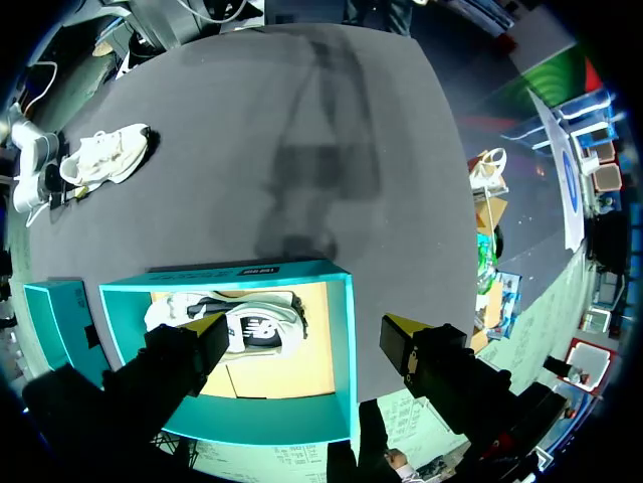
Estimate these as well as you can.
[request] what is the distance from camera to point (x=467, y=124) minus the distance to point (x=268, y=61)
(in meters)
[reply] about 0.968 metres
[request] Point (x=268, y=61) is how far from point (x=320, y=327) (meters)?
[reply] about 0.570 metres
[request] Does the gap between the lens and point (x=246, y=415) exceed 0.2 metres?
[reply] yes
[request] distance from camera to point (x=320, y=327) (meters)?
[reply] about 0.364 metres
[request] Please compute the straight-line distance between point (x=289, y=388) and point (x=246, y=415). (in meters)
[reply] about 0.109 metres
